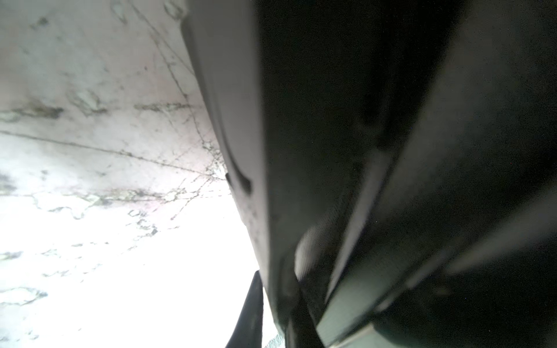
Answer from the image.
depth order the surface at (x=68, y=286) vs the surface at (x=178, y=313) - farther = The surface at (x=178, y=313)
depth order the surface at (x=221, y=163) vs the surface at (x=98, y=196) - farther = The surface at (x=221, y=163)
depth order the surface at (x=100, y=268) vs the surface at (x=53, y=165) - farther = The surface at (x=100, y=268)
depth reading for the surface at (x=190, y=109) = 9.2 centimeters
